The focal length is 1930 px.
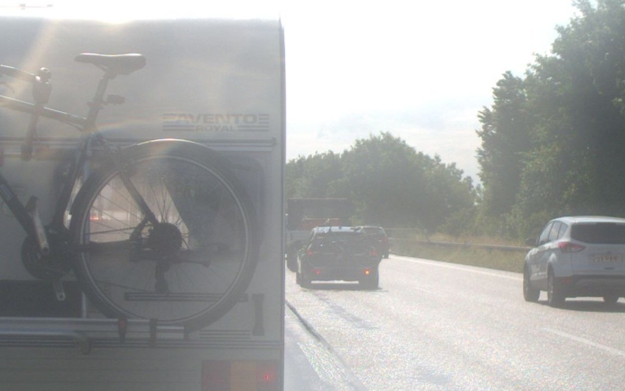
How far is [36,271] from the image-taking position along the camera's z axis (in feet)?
23.5

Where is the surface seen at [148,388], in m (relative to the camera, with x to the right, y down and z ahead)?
(-0.62, 0.73, 7.33)

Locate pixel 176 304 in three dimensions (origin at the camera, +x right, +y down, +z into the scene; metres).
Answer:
(-0.50, 0.40, 7.19)

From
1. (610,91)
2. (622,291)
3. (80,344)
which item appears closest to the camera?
(80,344)

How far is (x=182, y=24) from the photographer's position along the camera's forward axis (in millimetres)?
8487

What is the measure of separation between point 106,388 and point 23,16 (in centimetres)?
162

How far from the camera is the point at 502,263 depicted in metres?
70.2

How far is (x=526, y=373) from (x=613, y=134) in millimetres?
50182

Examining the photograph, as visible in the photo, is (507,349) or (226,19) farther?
(507,349)

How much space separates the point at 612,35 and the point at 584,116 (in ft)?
25.7

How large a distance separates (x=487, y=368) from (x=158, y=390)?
13177 millimetres

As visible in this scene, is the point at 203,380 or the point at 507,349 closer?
the point at 203,380

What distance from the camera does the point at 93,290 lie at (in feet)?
23.3

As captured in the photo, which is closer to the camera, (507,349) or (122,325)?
(122,325)

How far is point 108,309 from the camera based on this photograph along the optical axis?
6672 millimetres

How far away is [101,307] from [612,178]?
214 feet

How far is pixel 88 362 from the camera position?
7266mm

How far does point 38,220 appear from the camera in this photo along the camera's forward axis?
6.88 meters

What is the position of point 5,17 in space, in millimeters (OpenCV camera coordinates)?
(-1227, -706, 7732)

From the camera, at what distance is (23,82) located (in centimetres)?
706

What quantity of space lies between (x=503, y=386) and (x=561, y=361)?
313 centimetres

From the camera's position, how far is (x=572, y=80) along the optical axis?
71045 mm

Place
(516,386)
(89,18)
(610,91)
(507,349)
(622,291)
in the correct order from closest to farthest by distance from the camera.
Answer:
(89,18), (516,386), (507,349), (622,291), (610,91)
